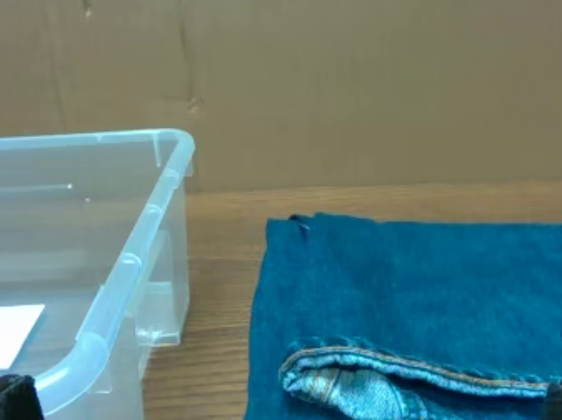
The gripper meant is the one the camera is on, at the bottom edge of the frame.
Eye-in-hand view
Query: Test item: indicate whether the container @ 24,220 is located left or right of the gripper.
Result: left
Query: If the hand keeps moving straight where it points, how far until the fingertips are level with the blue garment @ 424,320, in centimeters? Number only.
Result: 20
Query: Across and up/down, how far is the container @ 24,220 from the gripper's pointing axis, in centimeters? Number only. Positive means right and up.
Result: -21, -12
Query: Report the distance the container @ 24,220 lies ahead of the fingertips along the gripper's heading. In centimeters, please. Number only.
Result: 32
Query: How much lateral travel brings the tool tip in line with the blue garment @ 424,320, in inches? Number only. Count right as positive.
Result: 3
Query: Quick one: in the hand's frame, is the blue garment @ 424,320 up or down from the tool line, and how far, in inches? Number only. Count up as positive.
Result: -5
